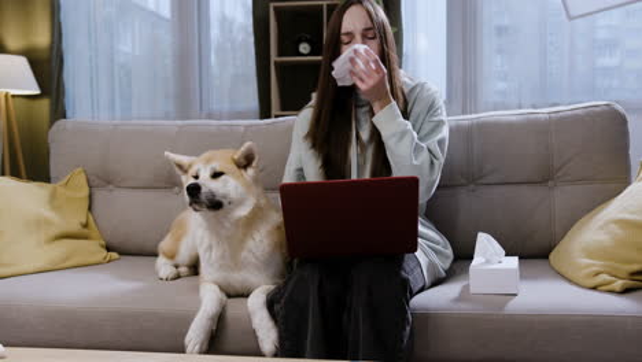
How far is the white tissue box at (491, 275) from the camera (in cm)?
143.5
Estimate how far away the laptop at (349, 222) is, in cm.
124.7
